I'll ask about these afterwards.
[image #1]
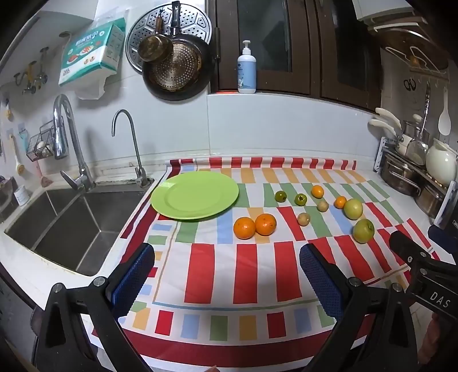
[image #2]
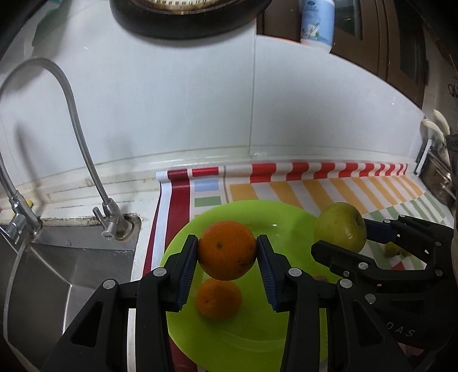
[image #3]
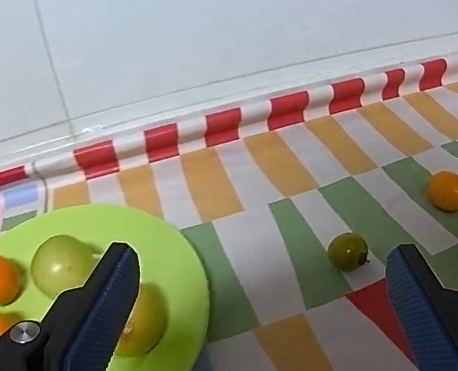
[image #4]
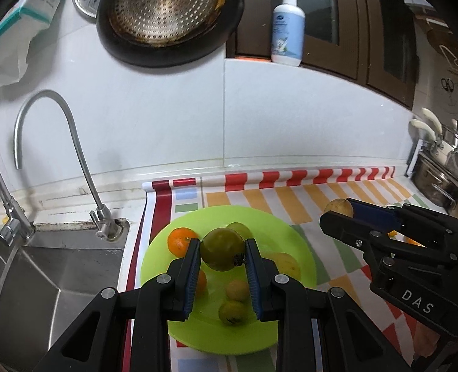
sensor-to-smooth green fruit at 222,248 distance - 0.107 m.
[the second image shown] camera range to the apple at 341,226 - 0.111 m.
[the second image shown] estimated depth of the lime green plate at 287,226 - 0.217 m.
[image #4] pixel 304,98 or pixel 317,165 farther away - Pixel 317,165.
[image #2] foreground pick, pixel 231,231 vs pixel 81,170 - Pixel 231,231.
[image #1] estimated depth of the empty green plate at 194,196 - 0.439 m.
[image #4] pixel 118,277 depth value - 0.216 m.
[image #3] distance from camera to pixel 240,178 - 0.400 m.
